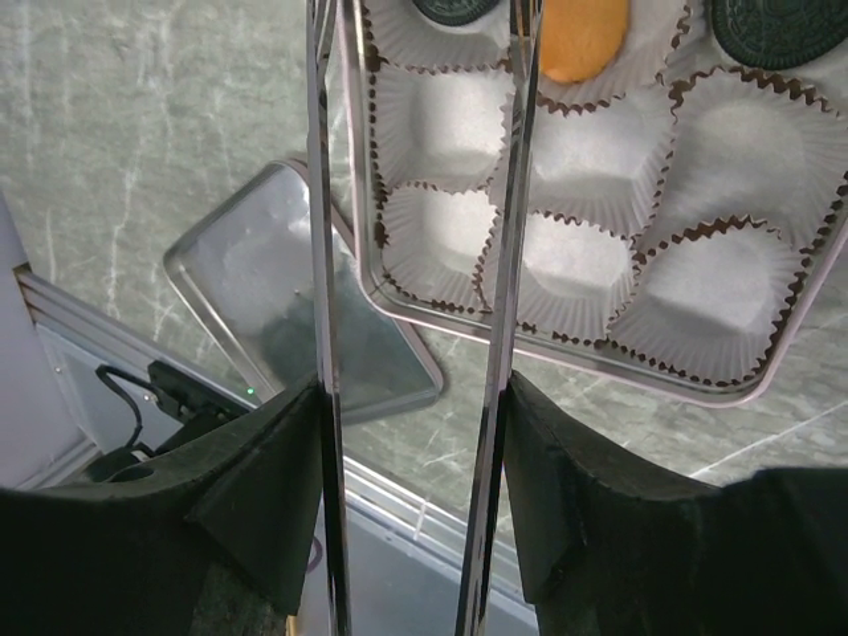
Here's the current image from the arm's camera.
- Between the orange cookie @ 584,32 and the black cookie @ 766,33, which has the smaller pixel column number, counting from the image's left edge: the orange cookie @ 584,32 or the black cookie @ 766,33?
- the orange cookie
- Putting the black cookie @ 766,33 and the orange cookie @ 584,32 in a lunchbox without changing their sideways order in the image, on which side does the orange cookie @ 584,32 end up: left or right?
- left
